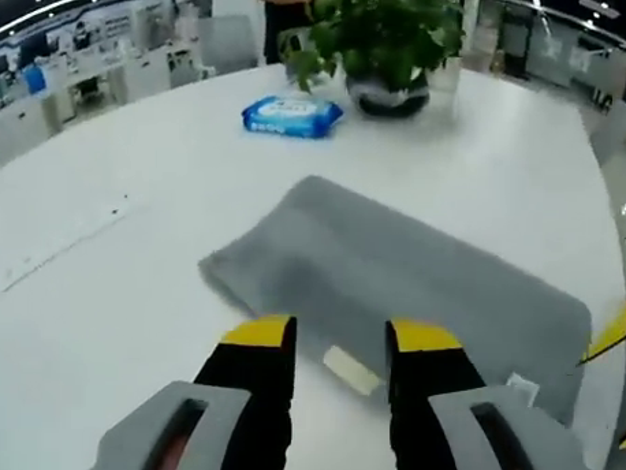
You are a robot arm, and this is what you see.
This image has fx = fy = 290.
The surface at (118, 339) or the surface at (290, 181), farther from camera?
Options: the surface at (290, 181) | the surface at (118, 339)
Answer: the surface at (290, 181)
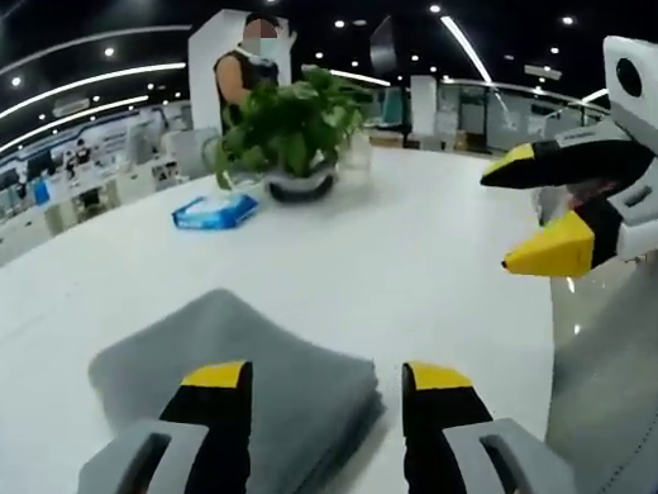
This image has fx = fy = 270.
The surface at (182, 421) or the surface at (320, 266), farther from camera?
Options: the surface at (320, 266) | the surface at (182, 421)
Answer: the surface at (320, 266)
